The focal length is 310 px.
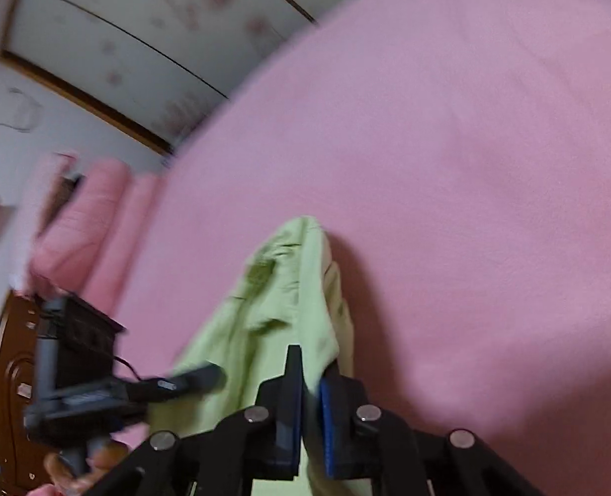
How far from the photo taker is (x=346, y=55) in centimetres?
35.1

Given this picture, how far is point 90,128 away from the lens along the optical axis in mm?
1447

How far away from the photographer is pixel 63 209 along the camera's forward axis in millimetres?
868

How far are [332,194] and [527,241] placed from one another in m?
0.15

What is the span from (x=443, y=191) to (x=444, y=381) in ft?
0.32

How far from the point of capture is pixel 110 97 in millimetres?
1473

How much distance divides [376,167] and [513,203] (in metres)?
0.10

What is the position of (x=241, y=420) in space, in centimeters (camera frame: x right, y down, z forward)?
(-1.8, 4.6, 7.2)

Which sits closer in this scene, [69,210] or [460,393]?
[460,393]

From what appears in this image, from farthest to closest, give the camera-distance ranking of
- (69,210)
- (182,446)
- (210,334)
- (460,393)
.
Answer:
1. (69,210)
2. (210,334)
3. (460,393)
4. (182,446)

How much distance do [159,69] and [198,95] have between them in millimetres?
298

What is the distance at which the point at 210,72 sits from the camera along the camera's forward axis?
1.42 m

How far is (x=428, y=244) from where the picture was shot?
143mm

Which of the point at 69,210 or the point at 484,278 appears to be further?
the point at 69,210

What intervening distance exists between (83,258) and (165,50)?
3.900 ft

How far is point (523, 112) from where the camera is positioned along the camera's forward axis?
0.13 metres

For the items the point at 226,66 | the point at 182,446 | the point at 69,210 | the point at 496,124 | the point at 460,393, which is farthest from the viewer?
the point at 226,66

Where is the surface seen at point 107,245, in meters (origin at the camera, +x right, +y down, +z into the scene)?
(-0.703, -0.022, 0.912)

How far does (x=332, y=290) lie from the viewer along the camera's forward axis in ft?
0.49

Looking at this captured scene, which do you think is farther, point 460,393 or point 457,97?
point 457,97

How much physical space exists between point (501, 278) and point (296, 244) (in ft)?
0.40

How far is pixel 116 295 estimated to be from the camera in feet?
2.87

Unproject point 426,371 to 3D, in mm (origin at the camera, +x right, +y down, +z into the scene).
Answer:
(52, 51, 114)
